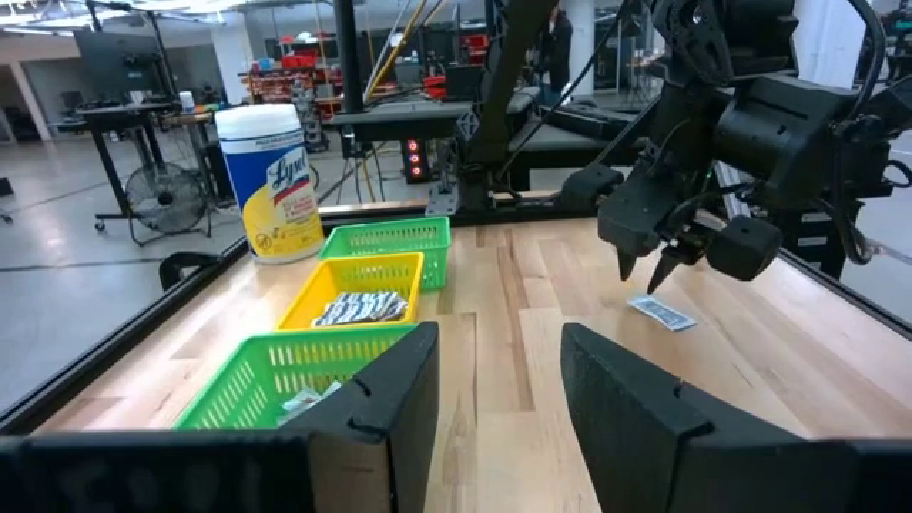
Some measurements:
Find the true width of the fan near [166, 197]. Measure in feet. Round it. 2
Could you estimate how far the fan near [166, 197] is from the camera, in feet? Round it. 11
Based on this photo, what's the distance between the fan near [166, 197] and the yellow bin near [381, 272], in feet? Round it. 12
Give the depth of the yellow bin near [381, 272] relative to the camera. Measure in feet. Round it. 2
